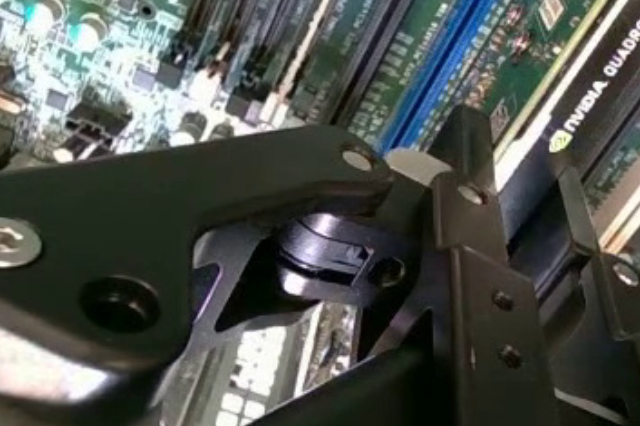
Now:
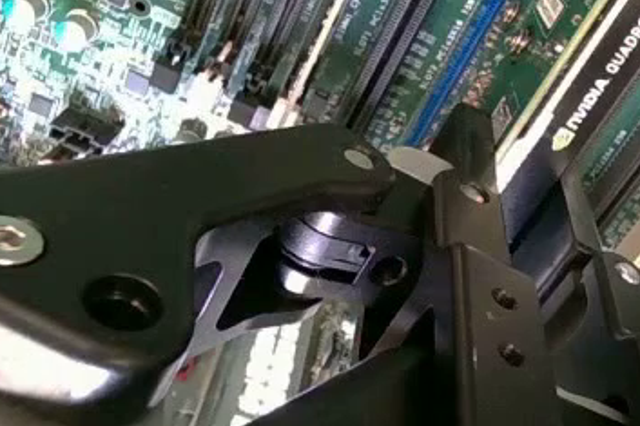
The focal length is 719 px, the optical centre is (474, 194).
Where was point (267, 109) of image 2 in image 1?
[260, 103]
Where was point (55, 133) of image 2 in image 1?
[69, 125]
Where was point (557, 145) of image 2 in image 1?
moved
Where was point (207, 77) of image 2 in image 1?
[207, 74]
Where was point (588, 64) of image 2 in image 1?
moved
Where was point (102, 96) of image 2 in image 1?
[112, 92]
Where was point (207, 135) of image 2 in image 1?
[207, 127]
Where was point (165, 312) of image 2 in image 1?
on the gripper
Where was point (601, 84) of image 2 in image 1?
moved
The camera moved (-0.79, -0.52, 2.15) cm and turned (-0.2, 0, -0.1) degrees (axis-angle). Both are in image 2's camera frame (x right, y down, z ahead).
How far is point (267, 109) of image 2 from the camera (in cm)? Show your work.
In image 1: (260, 103)
Lens distortion: small
With the camera's turn undone = (260, 103) rotated by (0.2, 0, 0.1) degrees = (260, 100)
Parallax in y = 100 - 109 = -9 px, too small to triangulate
Depth by eye: about 19.3 cm
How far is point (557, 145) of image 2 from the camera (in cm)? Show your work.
In image 1: it moved, so can't triangulate
Depth by eye: about 14.4 cm
